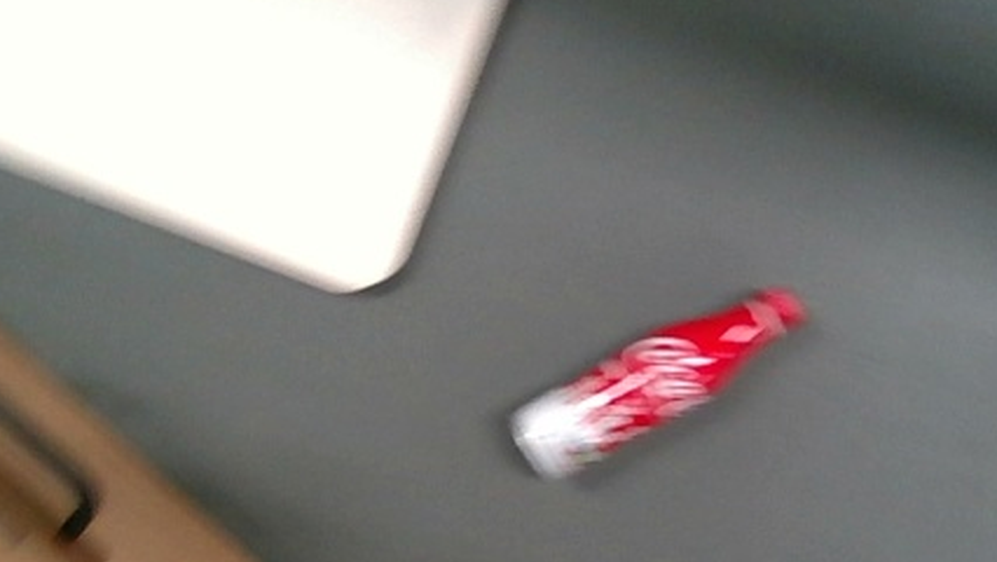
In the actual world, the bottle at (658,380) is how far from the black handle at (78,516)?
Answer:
Approximately 13.4 inches
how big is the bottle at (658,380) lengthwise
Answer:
Approximately 8.1 inches
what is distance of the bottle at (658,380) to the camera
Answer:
Approximately 22.4 inches
